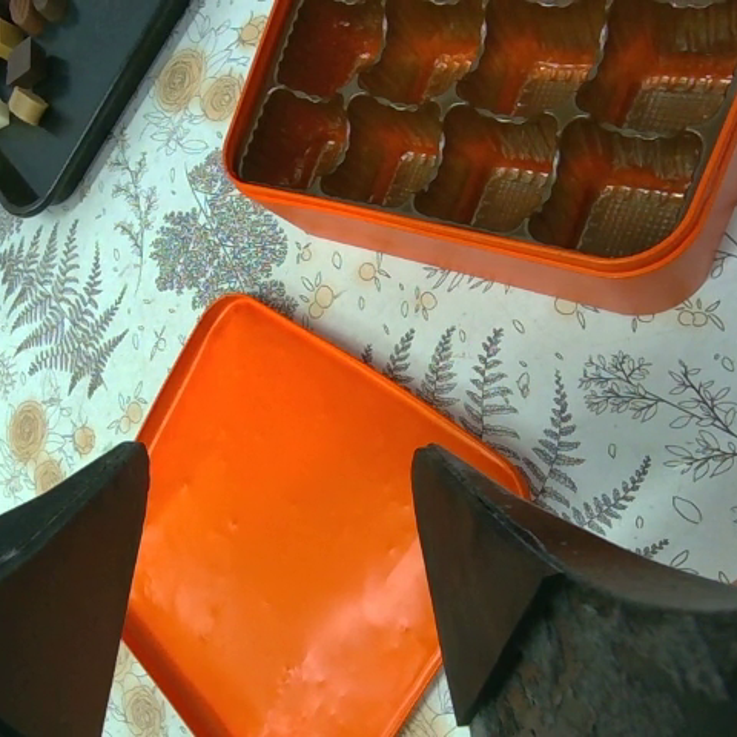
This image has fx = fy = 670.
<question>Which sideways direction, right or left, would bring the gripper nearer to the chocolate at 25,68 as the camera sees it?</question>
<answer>left</answer>
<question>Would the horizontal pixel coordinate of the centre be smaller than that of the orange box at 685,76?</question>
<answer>yes</answer>
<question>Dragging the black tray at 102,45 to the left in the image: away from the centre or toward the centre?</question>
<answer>away from the centre</answer>
